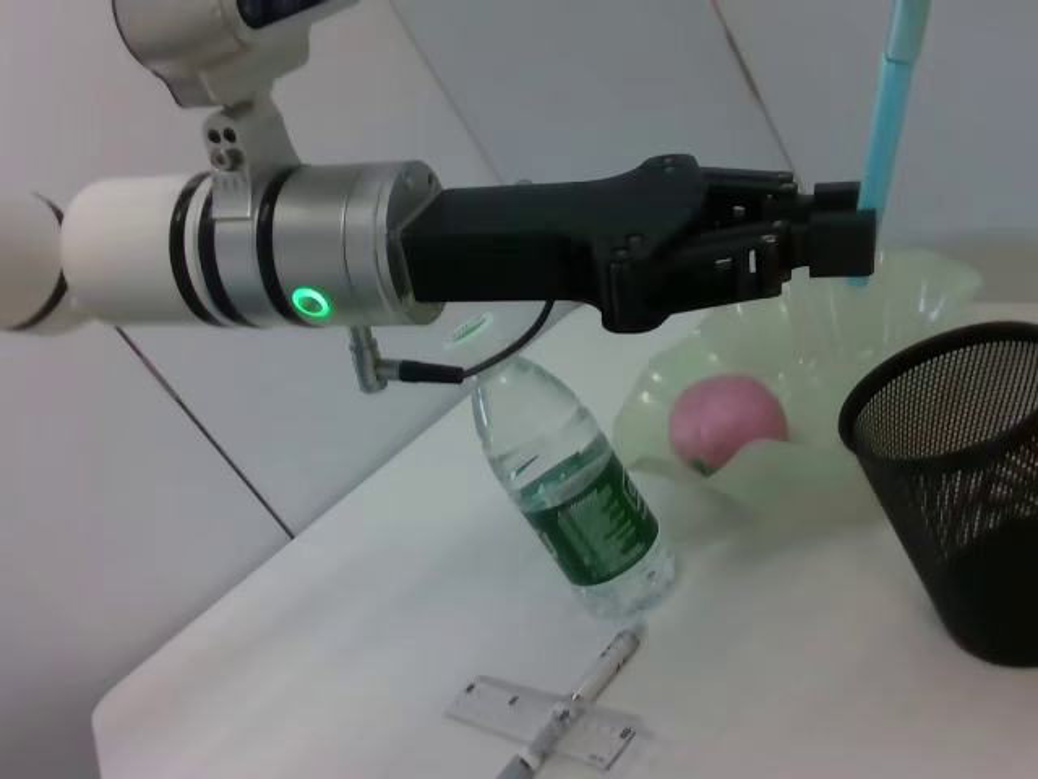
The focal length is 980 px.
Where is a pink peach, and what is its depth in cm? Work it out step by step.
Pixel: (727, 419)
Edge pixels: (671, 441), (774, 396)
Span in the image = √((774 − 671)² + (441 − 396)²) = 112 px
Real span ≈ 6.4 cm
Distance = focal length × real span ÷ span in the image = 980 × 6.4 ÷ 112 = 56.0 cm
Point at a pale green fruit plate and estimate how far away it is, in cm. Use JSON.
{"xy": [860, 341], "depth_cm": 62.0}
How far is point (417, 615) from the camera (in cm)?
66.8
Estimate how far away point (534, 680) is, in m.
0.535
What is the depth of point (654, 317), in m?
0.334
